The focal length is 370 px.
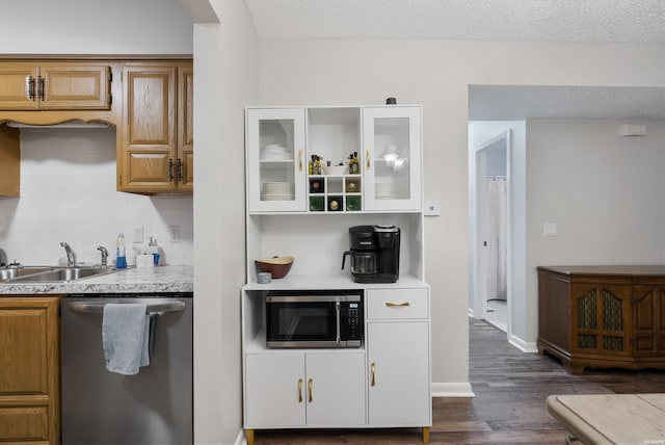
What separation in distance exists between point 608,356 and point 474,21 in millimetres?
2846

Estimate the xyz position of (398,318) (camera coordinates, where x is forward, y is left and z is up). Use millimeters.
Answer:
(2111, -381, -554)

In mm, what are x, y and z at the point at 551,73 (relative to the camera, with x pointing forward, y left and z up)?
(2787, -1665, 1135)

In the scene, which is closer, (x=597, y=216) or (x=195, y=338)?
(x=195, y=338)

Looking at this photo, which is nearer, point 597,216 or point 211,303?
point 211,303

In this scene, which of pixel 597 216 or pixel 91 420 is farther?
pixel 597 216

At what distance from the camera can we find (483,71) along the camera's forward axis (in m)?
2.76

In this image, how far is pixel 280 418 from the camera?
2.09m

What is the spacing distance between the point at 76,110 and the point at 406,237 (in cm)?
231

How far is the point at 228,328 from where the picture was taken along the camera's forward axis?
1840mm

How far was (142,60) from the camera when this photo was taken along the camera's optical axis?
7.41ft

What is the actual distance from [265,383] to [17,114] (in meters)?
2.19

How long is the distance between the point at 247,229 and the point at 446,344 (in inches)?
66.5

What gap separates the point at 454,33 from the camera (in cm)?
265

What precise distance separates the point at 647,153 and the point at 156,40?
4380mm

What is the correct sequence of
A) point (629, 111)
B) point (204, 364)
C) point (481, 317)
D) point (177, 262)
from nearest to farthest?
point (204, 364) → point (177, 262) → point (629, 111) → point (481, 317)

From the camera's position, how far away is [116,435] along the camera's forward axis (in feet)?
5.93

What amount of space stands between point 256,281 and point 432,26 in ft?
6.95

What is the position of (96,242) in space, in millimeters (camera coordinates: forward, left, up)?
(2551, 1647, -141)

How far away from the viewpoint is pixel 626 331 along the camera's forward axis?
9.78ft

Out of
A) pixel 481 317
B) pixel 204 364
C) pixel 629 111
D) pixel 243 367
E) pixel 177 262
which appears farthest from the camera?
pixel 481 317

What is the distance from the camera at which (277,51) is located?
107 inches

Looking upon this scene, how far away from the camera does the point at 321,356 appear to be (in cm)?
210
